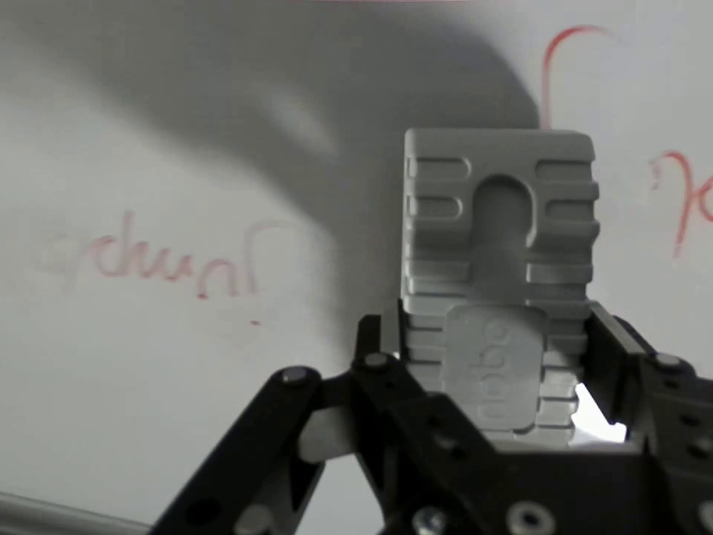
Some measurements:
1. Work out how far the faded smeared word at (x=146, y=257) is from the grey ribbed whiteboard eraser at (x=497, y=246). Tell me briefly.
Somewhere around 6.0 in.
2. Work out how far point (x=620, y=466) is from point (x=509, y=53). Tell me briefly.
Somewhere around 6.0 in.
3. Work out how far point (x=257, y=137) is from point (x=85, y=400). Tell me briefly.
Somewhere around 6.3 in.
